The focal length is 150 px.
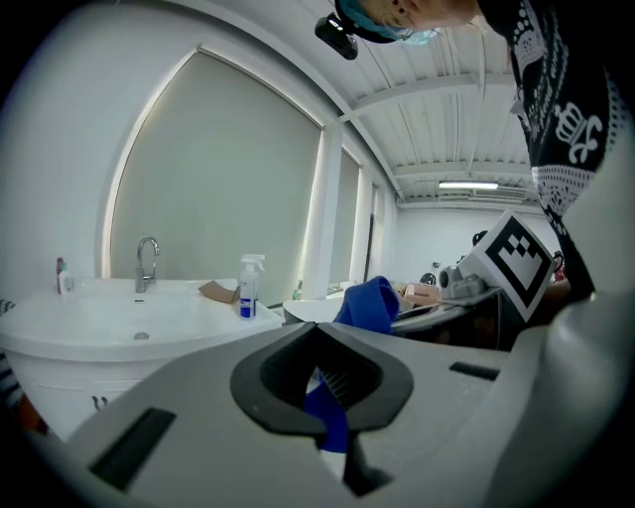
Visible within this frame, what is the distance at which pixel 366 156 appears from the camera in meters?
2.228

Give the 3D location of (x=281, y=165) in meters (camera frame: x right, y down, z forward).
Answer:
(-0.325, -0.811, 1.287)

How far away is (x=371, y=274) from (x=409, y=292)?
105.4 centimetres

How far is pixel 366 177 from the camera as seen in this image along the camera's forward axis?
2.487 meters

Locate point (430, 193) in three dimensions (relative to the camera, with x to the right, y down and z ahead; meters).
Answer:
(3.267, -1.608, 3.482)

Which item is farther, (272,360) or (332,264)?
(332,264)

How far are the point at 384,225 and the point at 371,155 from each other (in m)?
1.493

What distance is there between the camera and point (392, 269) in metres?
3.975

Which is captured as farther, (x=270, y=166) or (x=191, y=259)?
(x=270, y=166)

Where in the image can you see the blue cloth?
(369, 304)

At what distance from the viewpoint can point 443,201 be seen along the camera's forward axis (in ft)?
10.327

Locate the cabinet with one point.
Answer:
(74, 388)

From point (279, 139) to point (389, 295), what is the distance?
5.363 ft

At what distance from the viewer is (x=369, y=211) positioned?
99.04 inches

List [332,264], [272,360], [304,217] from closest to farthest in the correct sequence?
[272,360] → [304,217] → [332,264]

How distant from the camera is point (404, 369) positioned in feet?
0.152

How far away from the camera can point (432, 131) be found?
5.126 feet

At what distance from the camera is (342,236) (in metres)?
2.194

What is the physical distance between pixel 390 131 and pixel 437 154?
42.72 inches
